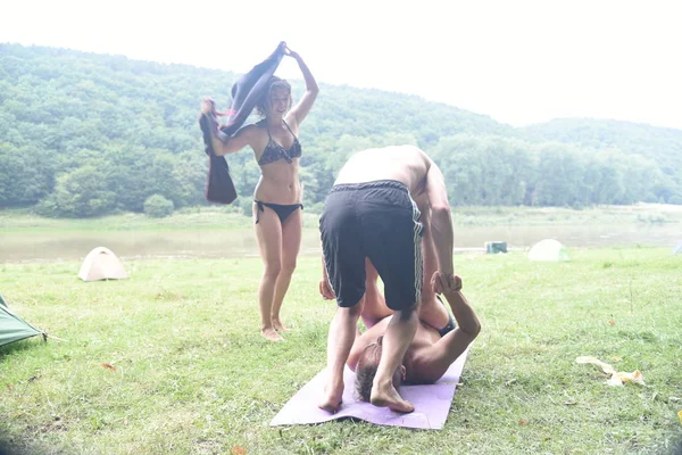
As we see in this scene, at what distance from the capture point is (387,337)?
8.62ft

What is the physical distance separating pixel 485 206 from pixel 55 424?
3372 cm

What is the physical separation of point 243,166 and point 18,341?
12285 millimetres

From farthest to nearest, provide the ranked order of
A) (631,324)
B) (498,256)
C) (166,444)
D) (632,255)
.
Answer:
(498,256) → (632,255) → (631,324) → (166,444)

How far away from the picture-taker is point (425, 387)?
2863 mm

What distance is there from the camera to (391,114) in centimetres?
3141

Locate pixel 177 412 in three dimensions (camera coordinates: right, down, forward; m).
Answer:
(-0.79, 0.89, 2.63)

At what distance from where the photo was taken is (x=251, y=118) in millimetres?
4258

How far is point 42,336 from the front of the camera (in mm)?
4078

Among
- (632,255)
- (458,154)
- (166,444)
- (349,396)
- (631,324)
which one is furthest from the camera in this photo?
(458,154)

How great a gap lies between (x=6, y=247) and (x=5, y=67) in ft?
18.4

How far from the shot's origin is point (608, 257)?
9.84m

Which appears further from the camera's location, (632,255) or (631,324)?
(632,255)

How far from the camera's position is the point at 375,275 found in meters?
3.11

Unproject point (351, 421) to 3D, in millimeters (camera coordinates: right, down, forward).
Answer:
(48, 862, 2424)

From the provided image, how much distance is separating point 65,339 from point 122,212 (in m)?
21.2

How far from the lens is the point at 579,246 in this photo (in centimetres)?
1883

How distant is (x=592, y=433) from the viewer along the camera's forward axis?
2182mm

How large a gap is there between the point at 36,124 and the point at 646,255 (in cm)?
2036

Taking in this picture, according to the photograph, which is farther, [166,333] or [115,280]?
[115,280]

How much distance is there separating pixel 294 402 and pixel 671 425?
5.39 feet

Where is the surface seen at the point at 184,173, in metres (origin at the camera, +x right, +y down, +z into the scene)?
(-6.78, -2.34, 23.64)

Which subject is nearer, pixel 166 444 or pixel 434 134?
pixel 166 444
